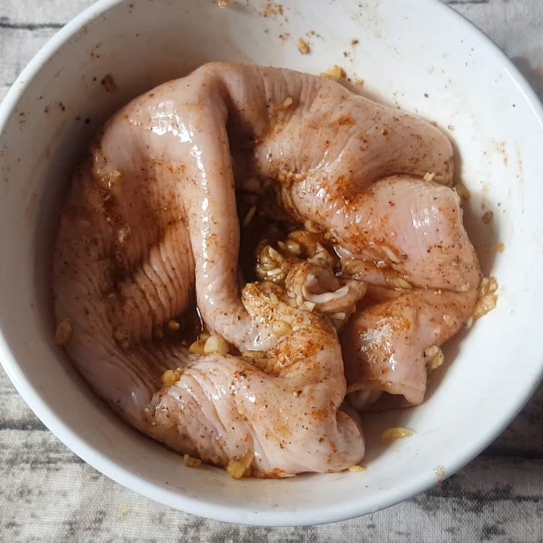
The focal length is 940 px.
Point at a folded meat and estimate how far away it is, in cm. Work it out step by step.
Location: (195, 243)
Opposite edges: (107, 399), (402, 114)
Span in the image = sqrt((402 - 107)^2 + (399 - 114)^2) = 410 px
True span: about 14.0 cm
Distance from the camera = focal length * true span / span in the image = 940 * 14.0 / 410 = 32.1 cm
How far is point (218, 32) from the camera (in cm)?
33.4
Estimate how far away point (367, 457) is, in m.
0.310
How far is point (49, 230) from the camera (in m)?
0.322
